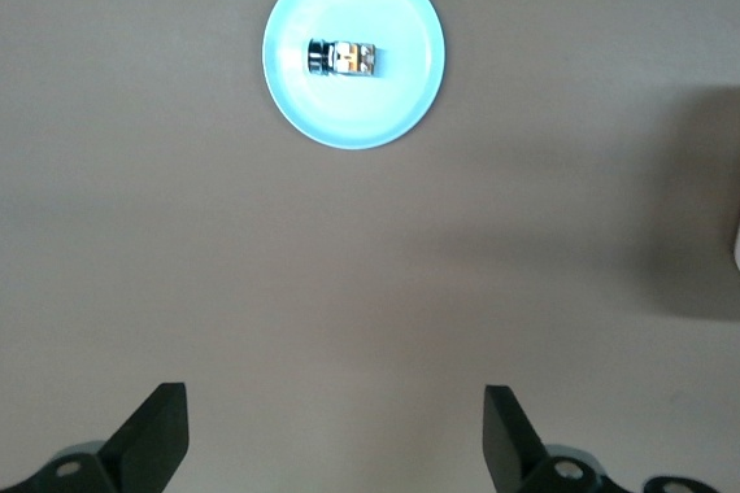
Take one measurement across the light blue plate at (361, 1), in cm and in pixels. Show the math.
Actual size: about 18.6 cm
Edges: (262, 53), (444, 53)
Size in the image = 444 - 262 = 182 px
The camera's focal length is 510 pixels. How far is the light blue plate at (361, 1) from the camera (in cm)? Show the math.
Depth = focal length * actual size / size in the image = 510 * 18.6 / 182 = 52.1 cm
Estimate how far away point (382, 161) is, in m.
0.553
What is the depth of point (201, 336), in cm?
61.7
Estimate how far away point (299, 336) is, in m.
0.609
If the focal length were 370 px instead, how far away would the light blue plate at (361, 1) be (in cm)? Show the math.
Depth = focal length * actual size / size in the image = 370 * 18.6 / 182 = 37.8 cm
